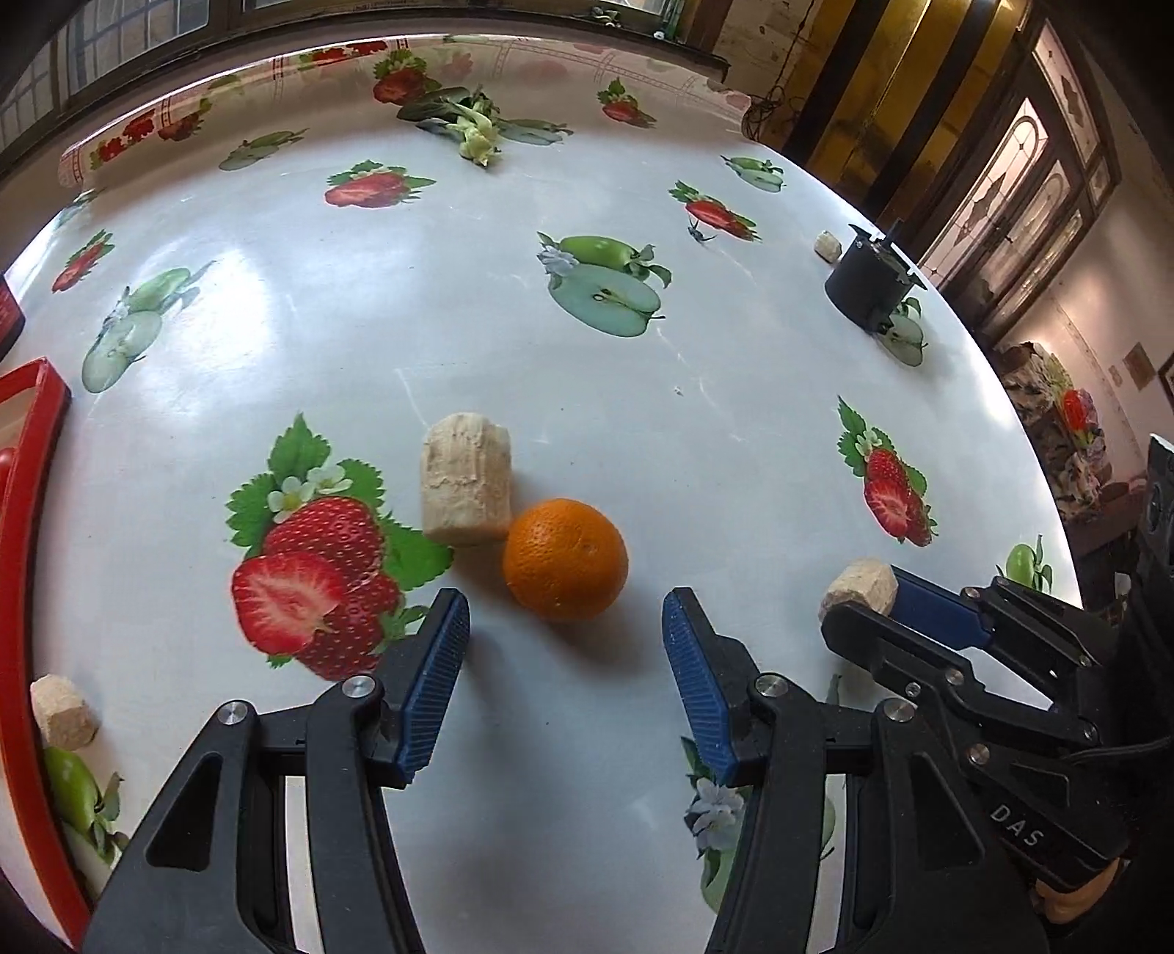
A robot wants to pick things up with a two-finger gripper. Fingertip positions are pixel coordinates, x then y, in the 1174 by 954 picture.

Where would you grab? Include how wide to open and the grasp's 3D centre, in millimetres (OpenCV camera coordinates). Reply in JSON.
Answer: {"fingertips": [[420, 444], [609, 633]], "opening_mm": 85, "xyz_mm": [-17, 16, 135]}

